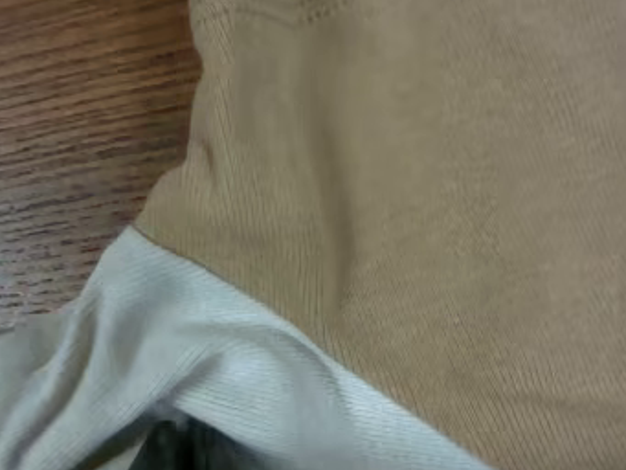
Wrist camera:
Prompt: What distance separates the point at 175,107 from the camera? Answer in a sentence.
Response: From where the picture was taken, the point at 175,107 is about 0.104 m away.

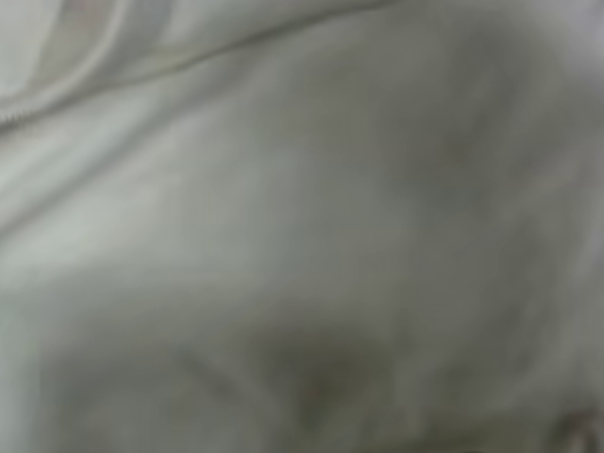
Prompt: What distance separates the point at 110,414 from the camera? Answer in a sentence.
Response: From where the picture was taken, the point at 110,414 is about 0.141 m away.

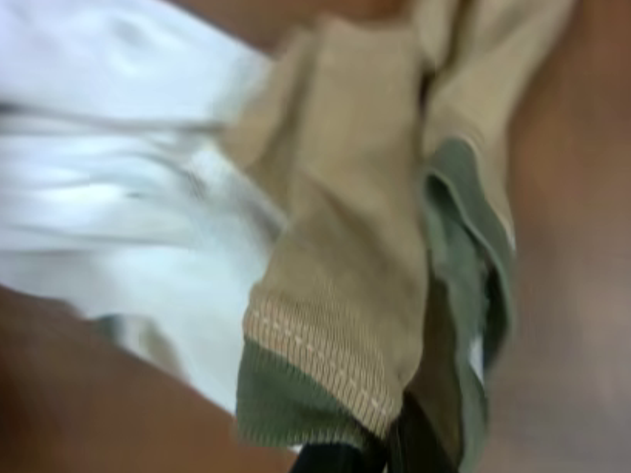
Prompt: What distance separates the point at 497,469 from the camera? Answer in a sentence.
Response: From where the picture was taken, the point at 497,469 is about 0.178 m away.

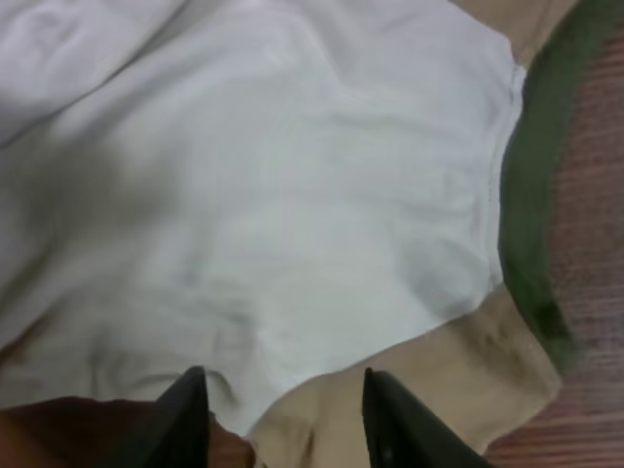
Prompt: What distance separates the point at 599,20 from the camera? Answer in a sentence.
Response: From where the picture was taken, the point at 599,20 is about 0.138 m away.

